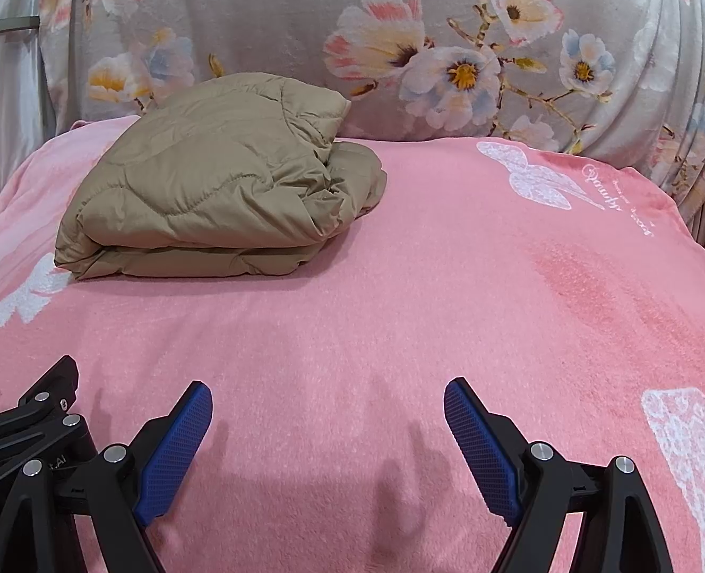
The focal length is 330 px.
Operator: Checking: how far is the spot at (x=326, y=315) from my camera right now? Give it in centimetres. Format: JSON
Robot: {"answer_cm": 21.2}
Operator: Determine whether the spot at (x=402, y=523) is positioned farther from the camera than the spot at (x=132, y=275). Format: JSON
Robot: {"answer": false}
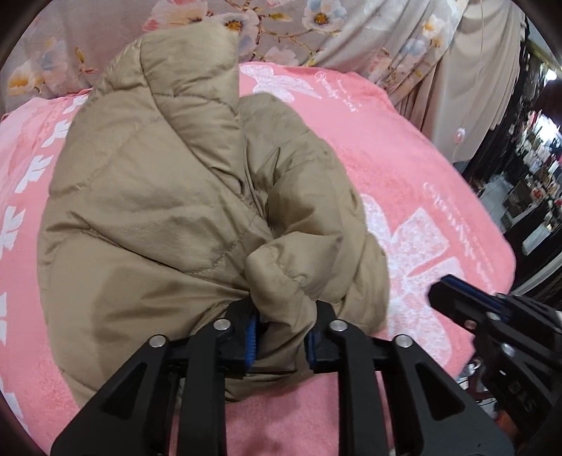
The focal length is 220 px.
Operator: Checking: how far is the spot at (x=306, y=83) from my camera right now? Give it in centimetres. Format: JSON
Robot: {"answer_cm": 60.3}
Operator: Determine whether the spot at (x=167, y=194) is positioned farther from the camera than the spot at (x=352, y=213). Format: JSON
Robot: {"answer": false}
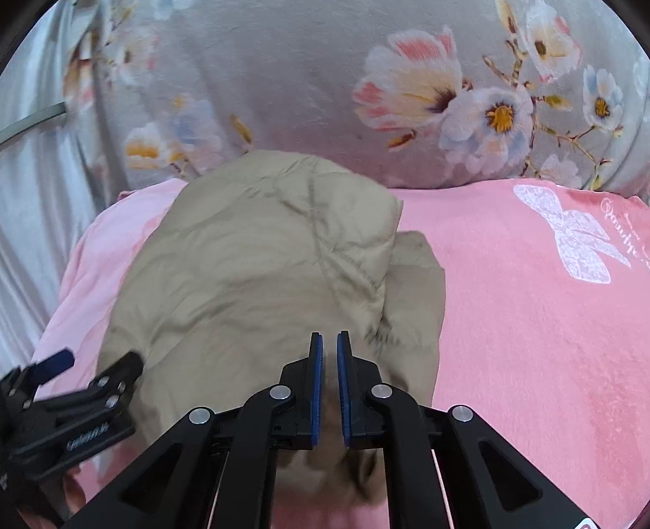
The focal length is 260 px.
Operator: Checking: how far is the spot at (x=464, y=251) from my camera right now? Give it in centimetres. Format: JSON
Robot: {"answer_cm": 29.0}
Operator: Determine whether the spot at (x=550, y=279) is positioned farther from the camera than the spot at (x=138, y=302). Format: JSON
Robot: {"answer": true}
